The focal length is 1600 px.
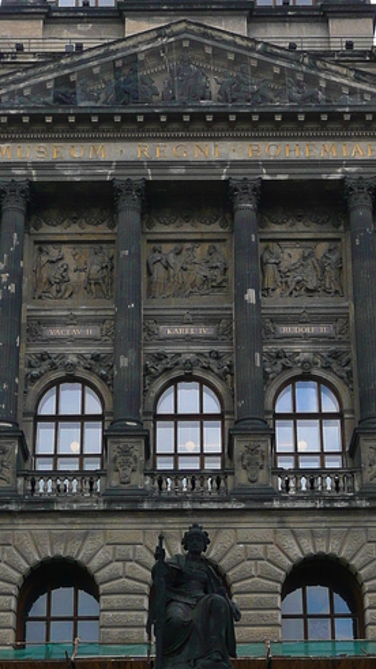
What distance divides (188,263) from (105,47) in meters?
6.60

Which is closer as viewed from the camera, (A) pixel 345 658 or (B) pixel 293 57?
(A) pixel 345 658

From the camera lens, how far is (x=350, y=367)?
42.9 meters

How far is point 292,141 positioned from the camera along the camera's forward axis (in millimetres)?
44331

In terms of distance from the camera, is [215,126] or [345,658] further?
[215,126]

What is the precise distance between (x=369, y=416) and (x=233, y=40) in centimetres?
1172

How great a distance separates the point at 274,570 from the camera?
38.4 m

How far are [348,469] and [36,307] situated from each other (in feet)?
32.4

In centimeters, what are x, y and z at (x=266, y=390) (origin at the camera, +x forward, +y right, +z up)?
(4265, 208, -148)

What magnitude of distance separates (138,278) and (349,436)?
7028 millimetres

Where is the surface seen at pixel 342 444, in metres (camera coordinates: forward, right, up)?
(42.45, 4.09, -2.92)

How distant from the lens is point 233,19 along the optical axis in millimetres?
49067

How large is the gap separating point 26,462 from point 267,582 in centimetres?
729

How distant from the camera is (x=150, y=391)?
42.8 metres

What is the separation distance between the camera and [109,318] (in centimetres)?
4371

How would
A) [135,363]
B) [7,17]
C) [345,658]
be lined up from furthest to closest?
[7,17] → [135,363] → [345,658]

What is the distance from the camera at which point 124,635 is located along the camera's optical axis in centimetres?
3751

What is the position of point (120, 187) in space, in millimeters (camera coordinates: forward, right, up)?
(43834, -1846, 4031)

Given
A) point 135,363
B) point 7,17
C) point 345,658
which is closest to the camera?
point 345,658

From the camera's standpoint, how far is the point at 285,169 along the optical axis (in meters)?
44.1

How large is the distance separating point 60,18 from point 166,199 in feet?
28.1

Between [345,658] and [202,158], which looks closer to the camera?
[345,658]

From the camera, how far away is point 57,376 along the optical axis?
43.2 m
